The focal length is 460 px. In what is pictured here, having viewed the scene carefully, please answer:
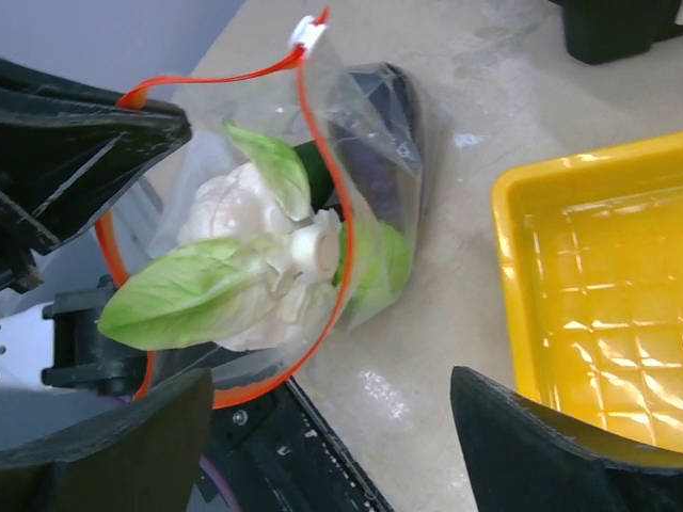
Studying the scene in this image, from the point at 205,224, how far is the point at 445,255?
205mm

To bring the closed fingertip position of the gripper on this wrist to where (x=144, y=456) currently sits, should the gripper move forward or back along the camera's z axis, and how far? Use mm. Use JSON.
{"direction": "back", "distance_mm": 55}

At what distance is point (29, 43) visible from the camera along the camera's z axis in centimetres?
45.5

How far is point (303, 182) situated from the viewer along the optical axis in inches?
10.84

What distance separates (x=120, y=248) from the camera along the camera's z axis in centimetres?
53.9

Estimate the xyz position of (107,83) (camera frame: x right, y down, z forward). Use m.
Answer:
(-0.271, -0.200, 0.531)

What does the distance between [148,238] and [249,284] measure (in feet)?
1.084

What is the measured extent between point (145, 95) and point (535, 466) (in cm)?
20.1

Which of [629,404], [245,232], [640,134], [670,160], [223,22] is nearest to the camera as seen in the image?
[245,232]

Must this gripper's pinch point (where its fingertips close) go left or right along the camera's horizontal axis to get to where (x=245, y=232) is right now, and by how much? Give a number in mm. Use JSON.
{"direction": "left", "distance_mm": 46}

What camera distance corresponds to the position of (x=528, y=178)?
29.3 centimetres

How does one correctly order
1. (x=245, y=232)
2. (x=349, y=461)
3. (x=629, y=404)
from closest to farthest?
(x=245, y=232), (x=629, y=404), (x=349, y=461)

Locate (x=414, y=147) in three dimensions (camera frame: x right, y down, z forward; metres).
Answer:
(0.051, -0.076, 0.329)

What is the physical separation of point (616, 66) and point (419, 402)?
0.292 meters

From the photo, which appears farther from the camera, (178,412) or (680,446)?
(680,446)

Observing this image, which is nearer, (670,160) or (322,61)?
(322,61)

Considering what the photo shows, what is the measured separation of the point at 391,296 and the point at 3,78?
9.80 inches

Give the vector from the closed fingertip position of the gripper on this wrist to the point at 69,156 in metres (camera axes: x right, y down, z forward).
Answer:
(-0.106, -0.079, 0.041)

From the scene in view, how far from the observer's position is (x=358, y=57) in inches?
17.61

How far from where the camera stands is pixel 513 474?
0.094 meters

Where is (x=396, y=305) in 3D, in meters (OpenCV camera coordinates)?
(0.045, 0.041, 0.383)

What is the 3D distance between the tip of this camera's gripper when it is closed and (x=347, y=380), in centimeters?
25.3

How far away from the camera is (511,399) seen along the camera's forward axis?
0.105 m

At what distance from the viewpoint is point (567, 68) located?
1.180 ft

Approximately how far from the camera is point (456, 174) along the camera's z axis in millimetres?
382

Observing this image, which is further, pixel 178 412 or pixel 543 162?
pixel 543 162

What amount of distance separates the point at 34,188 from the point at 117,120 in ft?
0.140
